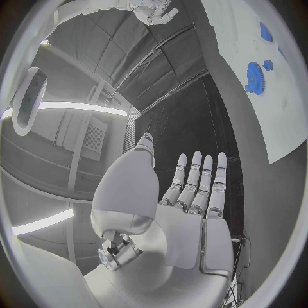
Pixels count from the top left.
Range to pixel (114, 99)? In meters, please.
Depth: 2.437 m.
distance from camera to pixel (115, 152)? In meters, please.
Somewhere near 2.158 m.
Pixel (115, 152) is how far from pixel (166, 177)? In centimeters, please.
The distance is about 176.3 cm.
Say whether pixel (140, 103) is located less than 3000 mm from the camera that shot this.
Yes
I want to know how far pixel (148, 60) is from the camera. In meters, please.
That's 0.819 m.
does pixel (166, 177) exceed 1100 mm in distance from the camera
No
